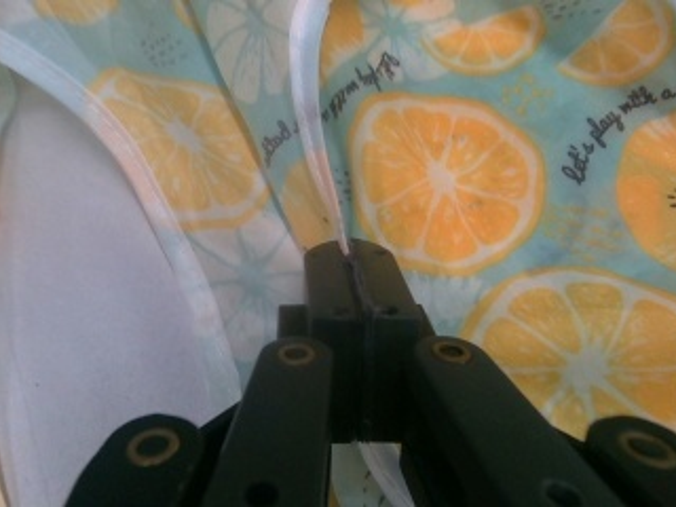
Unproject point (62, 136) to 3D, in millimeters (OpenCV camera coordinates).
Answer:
(-87, -37, 138)

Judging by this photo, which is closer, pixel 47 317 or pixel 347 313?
pixel 347 313

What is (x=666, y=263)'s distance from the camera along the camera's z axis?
0.372ft

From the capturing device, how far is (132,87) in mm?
126

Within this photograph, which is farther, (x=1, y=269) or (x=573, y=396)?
(x=1, y=269)

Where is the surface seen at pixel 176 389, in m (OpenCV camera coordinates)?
(-0.040, 0.034, 0.111)

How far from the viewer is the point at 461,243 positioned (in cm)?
11.8

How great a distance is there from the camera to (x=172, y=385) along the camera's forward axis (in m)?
0.111

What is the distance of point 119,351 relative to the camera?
0.377 feet

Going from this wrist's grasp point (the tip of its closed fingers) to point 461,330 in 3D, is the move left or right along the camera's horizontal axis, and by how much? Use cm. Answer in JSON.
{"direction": "right", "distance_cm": 2.9}

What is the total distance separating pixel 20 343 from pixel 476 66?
0.491ft

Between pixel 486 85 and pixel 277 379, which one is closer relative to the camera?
pixel 277 379

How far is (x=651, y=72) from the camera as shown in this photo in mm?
129

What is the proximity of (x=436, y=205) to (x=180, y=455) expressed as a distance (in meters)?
0.089

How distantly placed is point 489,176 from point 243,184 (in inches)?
2.52

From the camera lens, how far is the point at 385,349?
0.081 meters

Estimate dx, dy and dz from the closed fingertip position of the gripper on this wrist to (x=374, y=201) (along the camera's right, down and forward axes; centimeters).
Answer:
(0.9, -2.2, 1.0)

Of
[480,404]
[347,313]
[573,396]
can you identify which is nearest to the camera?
[480,404]

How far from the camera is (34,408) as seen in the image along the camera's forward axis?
0.366 feet

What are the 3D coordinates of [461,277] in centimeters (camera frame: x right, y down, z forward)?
(3.0, 0.6, 11.6)

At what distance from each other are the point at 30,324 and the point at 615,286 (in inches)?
5.92

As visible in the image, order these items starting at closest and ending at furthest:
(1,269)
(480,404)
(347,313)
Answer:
(480,404)
(347,313)
(1,269)

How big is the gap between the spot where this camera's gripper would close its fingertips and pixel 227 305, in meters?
0.027

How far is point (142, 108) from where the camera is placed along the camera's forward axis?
0.405 ft

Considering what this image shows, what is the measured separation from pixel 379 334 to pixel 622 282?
0.069 m

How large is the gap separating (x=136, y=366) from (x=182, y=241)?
0.035m

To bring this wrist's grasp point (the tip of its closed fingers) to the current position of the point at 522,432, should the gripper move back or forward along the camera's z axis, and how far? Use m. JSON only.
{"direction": "back", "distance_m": 0.055}
